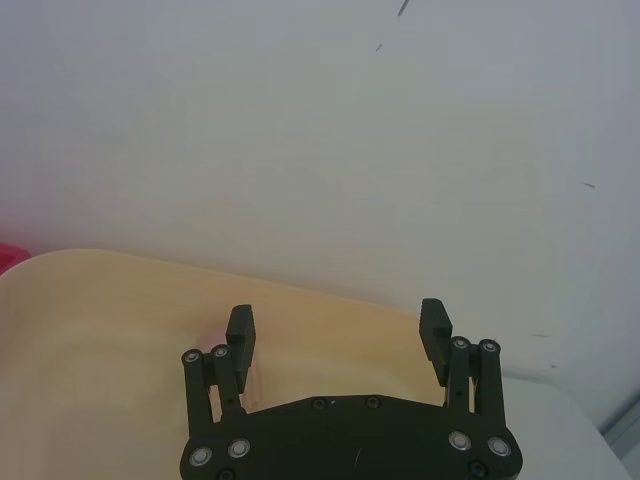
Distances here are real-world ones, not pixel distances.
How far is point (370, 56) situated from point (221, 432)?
0.813 ft

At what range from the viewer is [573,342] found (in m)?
0.403

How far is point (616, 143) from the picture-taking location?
0.292m

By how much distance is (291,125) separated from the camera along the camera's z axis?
0.293 m

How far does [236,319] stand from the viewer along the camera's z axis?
16.0 cm

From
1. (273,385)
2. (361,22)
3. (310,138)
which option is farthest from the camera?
(273,385)

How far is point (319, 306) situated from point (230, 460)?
0.763ft

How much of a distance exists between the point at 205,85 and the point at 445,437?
264 mm

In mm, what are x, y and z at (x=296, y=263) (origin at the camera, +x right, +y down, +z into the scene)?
(-23, 21, 357)

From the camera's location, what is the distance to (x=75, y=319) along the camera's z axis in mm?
322

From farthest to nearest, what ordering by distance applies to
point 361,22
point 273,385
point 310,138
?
point 273,385, point 310,138, point 361,22

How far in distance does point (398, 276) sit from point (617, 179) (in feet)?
0.631

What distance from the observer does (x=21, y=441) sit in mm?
248

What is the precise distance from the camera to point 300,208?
33.0 centimetres

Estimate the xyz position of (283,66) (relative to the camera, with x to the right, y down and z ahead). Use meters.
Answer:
(-0.026, -0.120, 0.271)

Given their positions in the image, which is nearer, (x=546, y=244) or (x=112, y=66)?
(x=112, y=66)

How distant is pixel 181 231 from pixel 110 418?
0.492 feet

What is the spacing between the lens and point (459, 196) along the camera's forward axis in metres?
0.320

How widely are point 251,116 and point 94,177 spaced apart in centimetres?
13.7

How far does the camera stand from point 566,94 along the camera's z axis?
27.2cm

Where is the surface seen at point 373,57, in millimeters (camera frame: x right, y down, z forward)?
(35, -125, 268)

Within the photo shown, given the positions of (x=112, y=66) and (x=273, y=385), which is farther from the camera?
(x=273, y=385)

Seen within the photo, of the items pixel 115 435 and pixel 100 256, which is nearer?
pixel 115 435
